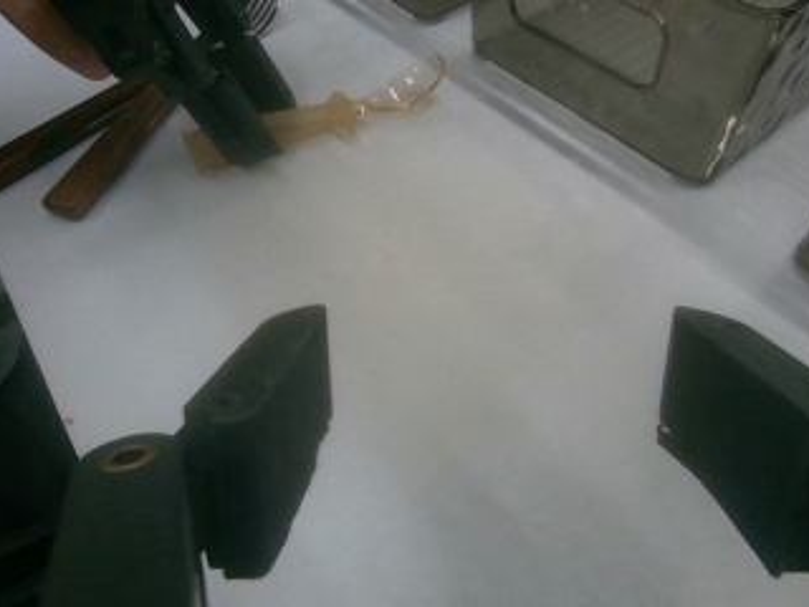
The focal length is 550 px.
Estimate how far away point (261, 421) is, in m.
0.067
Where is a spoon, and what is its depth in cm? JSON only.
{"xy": [329, 117], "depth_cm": 26.4}
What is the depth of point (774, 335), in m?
0.195
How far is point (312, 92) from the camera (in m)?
0.288
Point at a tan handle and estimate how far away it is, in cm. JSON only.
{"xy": [74, 196], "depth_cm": 23.8}
